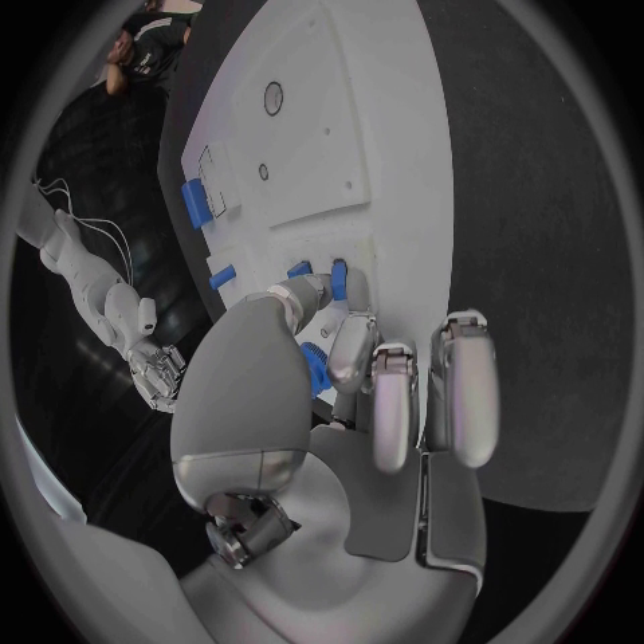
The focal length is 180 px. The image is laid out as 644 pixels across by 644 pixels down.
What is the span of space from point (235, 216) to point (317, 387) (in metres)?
0.203

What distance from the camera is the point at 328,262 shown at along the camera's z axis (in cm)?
13.8

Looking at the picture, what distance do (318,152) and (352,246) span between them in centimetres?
5.6

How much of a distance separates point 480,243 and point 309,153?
116 millimetres

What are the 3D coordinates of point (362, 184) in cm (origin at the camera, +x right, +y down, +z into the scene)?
(2.3, -6.7, 9.6)

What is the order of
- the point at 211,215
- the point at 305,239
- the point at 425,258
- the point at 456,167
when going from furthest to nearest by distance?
the point at 211,215 > the point at 305,239 > the point at 425,258 > the point at 456,167

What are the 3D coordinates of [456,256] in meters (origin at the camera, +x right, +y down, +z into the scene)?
(0.079, -0.032, 0.089)

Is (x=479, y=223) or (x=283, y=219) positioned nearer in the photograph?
(x=479, y=223)

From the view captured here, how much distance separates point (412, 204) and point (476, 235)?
4.0cm

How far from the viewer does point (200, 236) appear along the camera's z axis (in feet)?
1.099

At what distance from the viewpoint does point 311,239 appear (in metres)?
0.137

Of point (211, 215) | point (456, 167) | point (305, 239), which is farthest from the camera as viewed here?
point (211, 215)

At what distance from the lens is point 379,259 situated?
121 millimetres

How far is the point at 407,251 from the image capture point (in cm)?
10.7

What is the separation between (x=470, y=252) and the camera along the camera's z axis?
0.083 metres

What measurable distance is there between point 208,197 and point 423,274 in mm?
261

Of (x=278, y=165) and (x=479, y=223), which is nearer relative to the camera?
(x=479, y=223)

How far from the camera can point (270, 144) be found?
0.376 ft

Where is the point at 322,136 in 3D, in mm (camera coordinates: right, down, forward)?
(-1, -94, 92)

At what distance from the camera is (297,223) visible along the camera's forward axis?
148 millimetres

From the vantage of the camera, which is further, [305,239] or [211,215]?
[211,215]

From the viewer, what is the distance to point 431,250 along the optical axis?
9.7cm

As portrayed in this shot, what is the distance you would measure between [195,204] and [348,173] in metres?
0.236
